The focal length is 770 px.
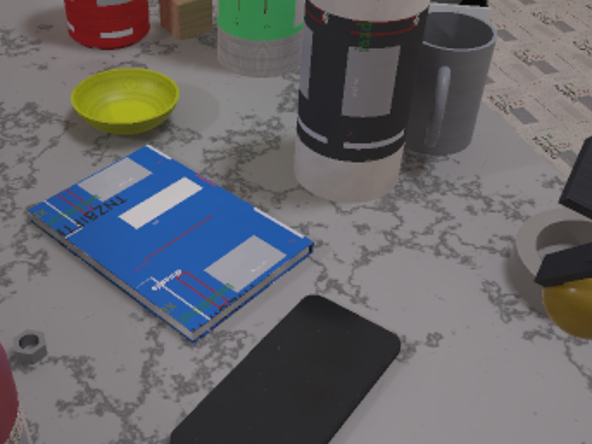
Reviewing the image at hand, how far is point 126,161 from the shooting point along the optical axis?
0.630m

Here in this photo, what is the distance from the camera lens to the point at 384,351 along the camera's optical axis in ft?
1.623

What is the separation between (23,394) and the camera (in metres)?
0.459

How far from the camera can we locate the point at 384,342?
500 millimetres

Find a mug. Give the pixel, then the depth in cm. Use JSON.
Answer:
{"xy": [451, 76], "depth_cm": 63.3}

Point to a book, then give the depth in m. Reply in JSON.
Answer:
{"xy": [171, 239], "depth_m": 0.559}

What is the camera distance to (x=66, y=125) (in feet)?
2.257

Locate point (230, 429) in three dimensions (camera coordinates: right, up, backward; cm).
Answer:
(-3.8, -11.9, -44.1)

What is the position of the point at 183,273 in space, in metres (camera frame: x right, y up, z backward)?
(-0.078, -0.036, -0.532)

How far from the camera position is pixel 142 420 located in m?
0.451

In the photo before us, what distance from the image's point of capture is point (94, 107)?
69.7cm

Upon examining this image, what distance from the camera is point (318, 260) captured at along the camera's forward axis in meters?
0.569

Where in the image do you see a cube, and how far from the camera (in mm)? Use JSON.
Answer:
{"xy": [185, 11], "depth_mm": 806}

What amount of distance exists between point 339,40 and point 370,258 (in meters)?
0.158
